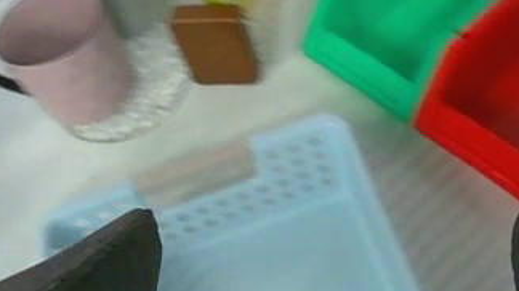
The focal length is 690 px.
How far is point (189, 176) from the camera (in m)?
0.451
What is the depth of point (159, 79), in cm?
60.8
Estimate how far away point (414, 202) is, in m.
0.506
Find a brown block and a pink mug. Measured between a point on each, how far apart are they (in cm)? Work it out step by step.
Brown block: at (209, 29), depth ≈ 53.9 cm
Pink mug: at (53, 35), depth ≈ 58.9 cm
Difference in the image plane ≈ 14.3 cm
Depth difference = 58.9 - 53.9 = 5.0 cm
Straight-line distance = sqrt(difference in the image plane^2 + depth difference^2) = sqrt(14.3^2 + 5.0^2) = 15.1 cm
